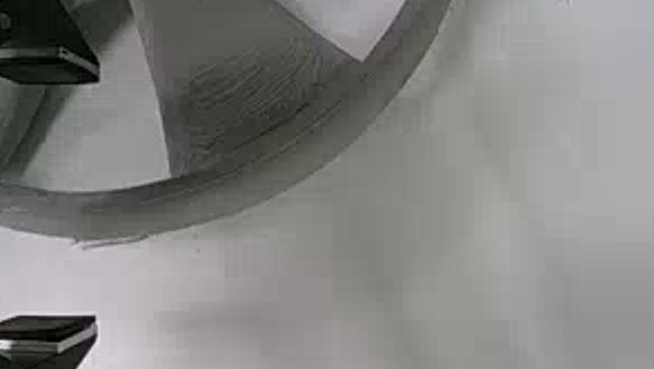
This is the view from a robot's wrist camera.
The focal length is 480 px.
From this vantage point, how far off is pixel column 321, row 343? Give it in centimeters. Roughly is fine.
19

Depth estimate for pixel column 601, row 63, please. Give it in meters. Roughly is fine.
0.21

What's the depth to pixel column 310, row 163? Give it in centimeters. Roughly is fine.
18

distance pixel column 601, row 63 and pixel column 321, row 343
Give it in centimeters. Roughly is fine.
17

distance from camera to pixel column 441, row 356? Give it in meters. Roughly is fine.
0.19

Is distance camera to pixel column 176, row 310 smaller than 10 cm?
No

